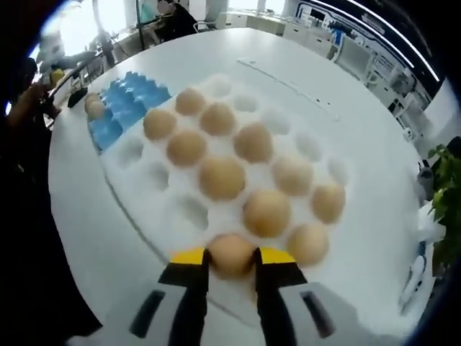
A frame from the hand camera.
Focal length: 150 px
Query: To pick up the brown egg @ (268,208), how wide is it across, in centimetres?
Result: 4.0
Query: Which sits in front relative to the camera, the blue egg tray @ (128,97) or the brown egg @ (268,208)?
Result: brown egg
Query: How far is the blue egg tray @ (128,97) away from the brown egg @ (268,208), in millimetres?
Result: 280
